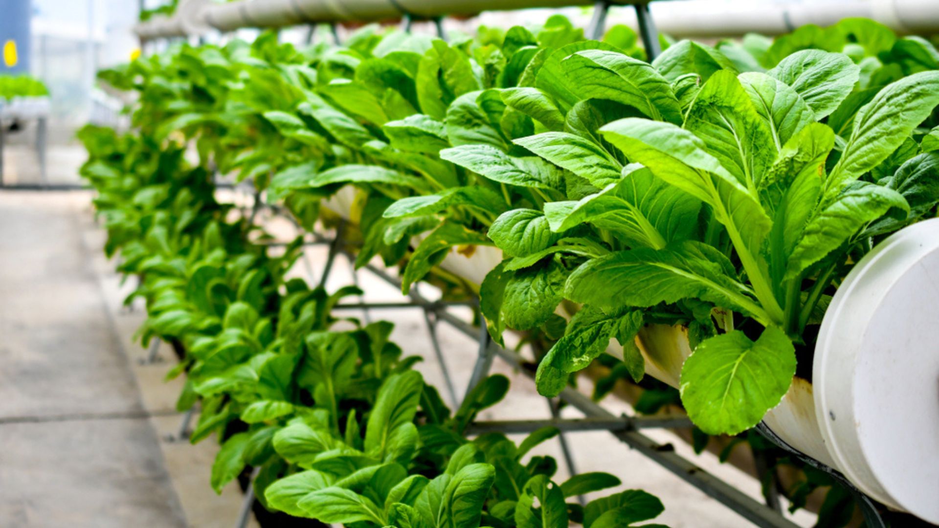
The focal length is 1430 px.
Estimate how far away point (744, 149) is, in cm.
89.7
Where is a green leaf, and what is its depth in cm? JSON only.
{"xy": [661, 279], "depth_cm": 88.8}
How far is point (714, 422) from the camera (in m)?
0.833
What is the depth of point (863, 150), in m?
0.862
